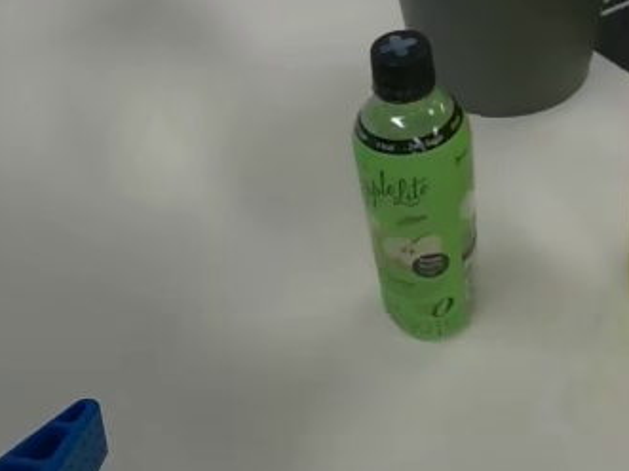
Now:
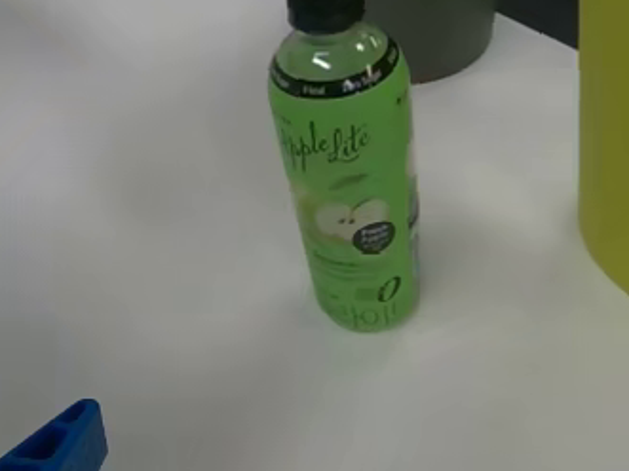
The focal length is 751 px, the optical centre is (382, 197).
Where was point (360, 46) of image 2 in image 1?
[430, 111]
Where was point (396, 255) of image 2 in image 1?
[450, 280]
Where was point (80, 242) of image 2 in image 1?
[202, 227]
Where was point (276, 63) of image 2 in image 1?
[359, 118]
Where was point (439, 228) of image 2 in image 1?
[504, 256]
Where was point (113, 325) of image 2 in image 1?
[218, 302]
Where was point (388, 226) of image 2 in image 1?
[443, 258]
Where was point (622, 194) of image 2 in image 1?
out of view
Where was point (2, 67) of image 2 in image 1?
[158, 62]
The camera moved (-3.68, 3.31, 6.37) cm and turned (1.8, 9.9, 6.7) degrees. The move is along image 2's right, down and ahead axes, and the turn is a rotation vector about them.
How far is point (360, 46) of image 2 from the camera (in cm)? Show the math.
Match in image 1: (430, 111)
Lens distortion: small
With the camera's turn undone = (430, 111) rotated by (-1.8, -9.9, -6.7) degrees = (291, 137)
Parallax in y = 137 - 46 = 91 px
Pixels from centre = 137 - 197 = -60 px
Depth = (focal length * move down - pixels from centre * move ahead) / parallax = (751 * 3.31 - (-60) * 6.37) / 91 = (2485.81 - (-382.2)) / 91 = 2868.01 / 91 = 31.5 cm
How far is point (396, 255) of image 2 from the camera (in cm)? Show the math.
Match in image 1: (450, 280)
Lens distortion: small
With the camera's turn undone = (450, 280) rotated by (-1.8, -9.9, -6.7) degrees = (331, 303)
Parallax in x = 331 - 396 = -65 px
Pixels from centre = 331 - 382 = -51 px
Depth = (focal length * move right - pixels from centre * move ahead) / parallax = (751 * (-3.68) - (-51) * 6.37) / (-65) = (-2763.68 - (-324.87)) / (-65) = -2438.81 / (-65) = 37.5 cm
